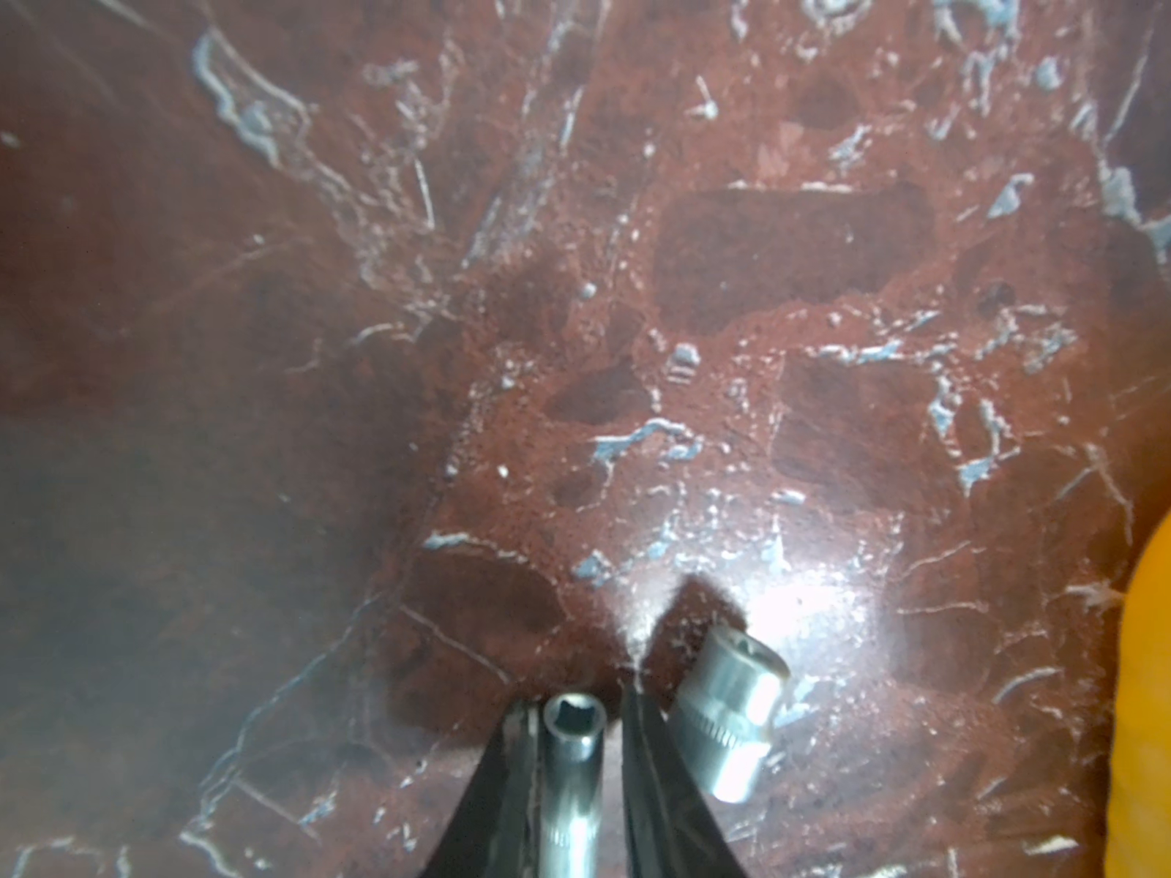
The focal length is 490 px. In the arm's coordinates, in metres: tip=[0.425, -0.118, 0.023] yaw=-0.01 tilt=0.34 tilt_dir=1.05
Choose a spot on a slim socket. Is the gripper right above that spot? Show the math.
Slim socket: pixel (569, 761)
Where the gripper would land: (579, 716)
Error right in the picture ≈ -0.003 m
Error up in the picture ≈ -0.004 m
Picture right, in the arm's axes = (cos(yaw), sin(yaw)) = (cos(-0.01), sin(-0.01)) = (1.000, -0.010)
Picture up, in the arm's axes = (-sin(yaw), cos(yaw)) = (0.010, 1.000)
Move = error right × picture right + error up × picture up = -0.003 × (1.000, -0.010) + (-0.004) × (0.010, 1.000) = (-0.003, -0.004) m
New position = tip + move = (0.425, -0.118) + (-0.003, -0.004) = (0.422, -0.122) m
Distance to move = √((-0.003)² + (-0.004)²) = 0.005 m
Lined up (within 0.02 m)? 0.005 < 0.02, so yes
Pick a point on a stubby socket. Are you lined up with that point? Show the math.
Stubby socket: pixel (729, 722)
Where the gripper would land: (579, 716)
Error right in the picture ≈ 0.026 m
Error up in the picture ≈ 0.003 m
Picture right, in the arm's axes = (cos(yaw), sin(yaw)) = (cos(-0.01), sin(-0.01)) = (1.000, -0.010)
Picture up, in the arm's axes = (-sin(yaw), cos(yaw)) = (0.010, 1.000)
Move = error right × picture right + error up × picture up = 0.026 × (1.000, -0.010) + 0.003 × (0.010, 1.000) = (0.026, 0.003) m
New position = tip + move = (0.425, -0.118) + (0.026, 0.003) = (0.451, -0.115) m
Distance to move = √(0.026² + 0.003²) = 0.026 m
Lined up (within 0.02 m)? 0.026 ≥ 0.02, so no
